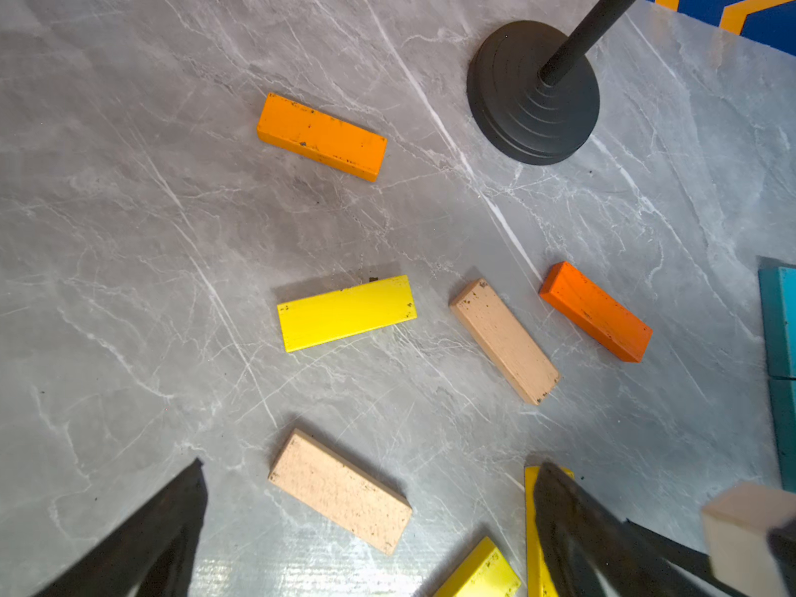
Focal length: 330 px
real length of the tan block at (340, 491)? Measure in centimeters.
about 8.9 cm

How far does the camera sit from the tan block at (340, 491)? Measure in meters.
about 0.204 m

